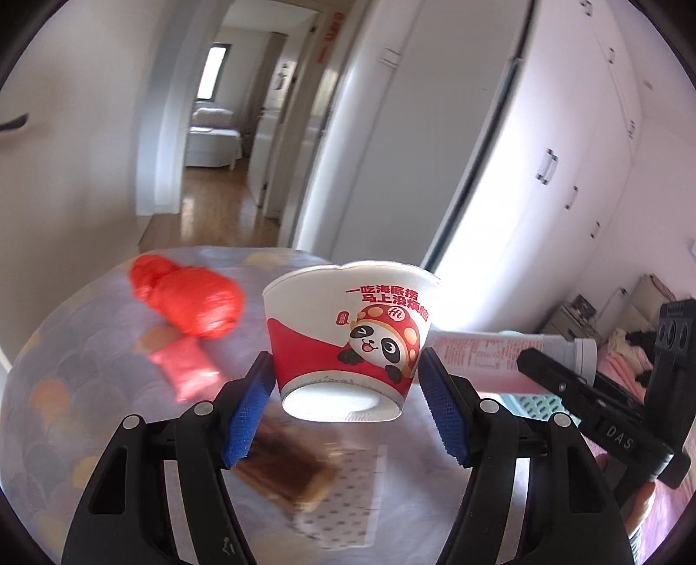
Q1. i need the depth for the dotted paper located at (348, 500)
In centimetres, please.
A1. 16 cm

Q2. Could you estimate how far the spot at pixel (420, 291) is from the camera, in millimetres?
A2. 122 mm

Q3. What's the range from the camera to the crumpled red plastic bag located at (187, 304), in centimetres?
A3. 20 cm

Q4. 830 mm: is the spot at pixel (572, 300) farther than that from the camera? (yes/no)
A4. yes

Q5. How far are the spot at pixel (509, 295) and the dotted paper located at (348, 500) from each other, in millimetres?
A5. 1252 mm

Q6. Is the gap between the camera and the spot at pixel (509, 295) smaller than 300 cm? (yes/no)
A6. yes

